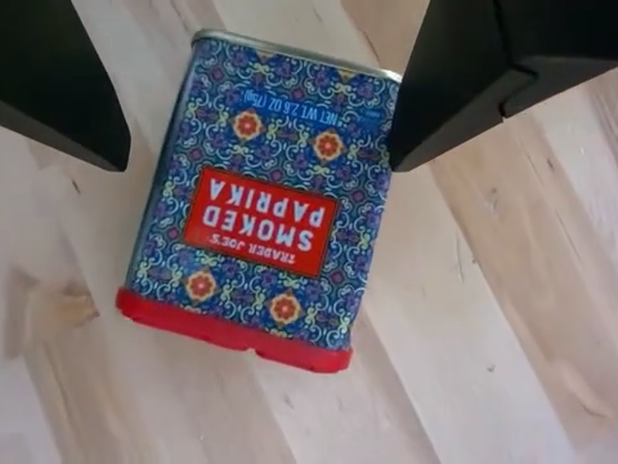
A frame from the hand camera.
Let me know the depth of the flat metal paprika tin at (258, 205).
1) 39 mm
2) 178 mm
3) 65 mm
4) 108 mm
4)
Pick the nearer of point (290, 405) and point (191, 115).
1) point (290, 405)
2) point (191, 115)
2)
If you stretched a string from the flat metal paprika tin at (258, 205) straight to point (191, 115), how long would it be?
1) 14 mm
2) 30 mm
2)
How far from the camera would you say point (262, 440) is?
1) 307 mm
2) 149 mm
2)
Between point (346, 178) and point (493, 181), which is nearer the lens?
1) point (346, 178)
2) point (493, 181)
1)
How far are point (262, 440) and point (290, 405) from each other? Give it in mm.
16 mm
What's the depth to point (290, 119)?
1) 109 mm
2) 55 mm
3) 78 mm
1)
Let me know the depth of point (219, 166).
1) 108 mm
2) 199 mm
1)
